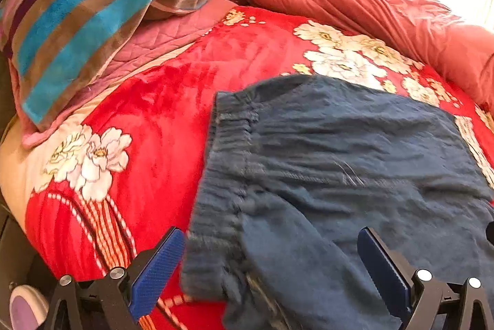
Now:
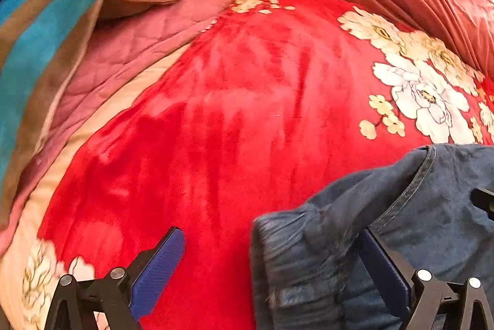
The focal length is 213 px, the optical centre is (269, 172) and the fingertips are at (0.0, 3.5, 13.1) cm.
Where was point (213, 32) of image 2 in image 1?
[209, 36]
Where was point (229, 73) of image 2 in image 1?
[214, 54]
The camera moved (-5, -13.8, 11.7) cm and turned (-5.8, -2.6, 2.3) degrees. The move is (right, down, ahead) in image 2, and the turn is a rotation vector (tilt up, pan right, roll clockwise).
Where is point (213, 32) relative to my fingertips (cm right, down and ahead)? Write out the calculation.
Match in image 1: (209, 36)
Lens distortion: too large to triangulate
Depth ≈ 24.3 cm
Right of the camera ≈ -7.8 cm
Down from the camera ≈ -19.5 cm
Offset = (right, down, depth) − fingertips = (-7.8, -19.5, 24.3) − (0.0, 3.5, 13.1) = (-7.8, -23.0, 11.2) cm
Would closing now pinch that exact spot? no
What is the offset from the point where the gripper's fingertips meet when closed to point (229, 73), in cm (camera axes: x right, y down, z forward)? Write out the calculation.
Match in image 1: (214, 54)
Lens distortion: too large to triangulate
Depth ≈ 18.8 cm
Right of the camera ≈ -3.9 cm
Down from the camera ≈ -9.5 cm
Offset = (right, down, depth) − fingertips = (-3.9, -9.5, 18.8) − (0.0, 3.5, 13.1) = (-3.9, -13.0, 5.7) cm
Would closing now pinch that exact spot? no
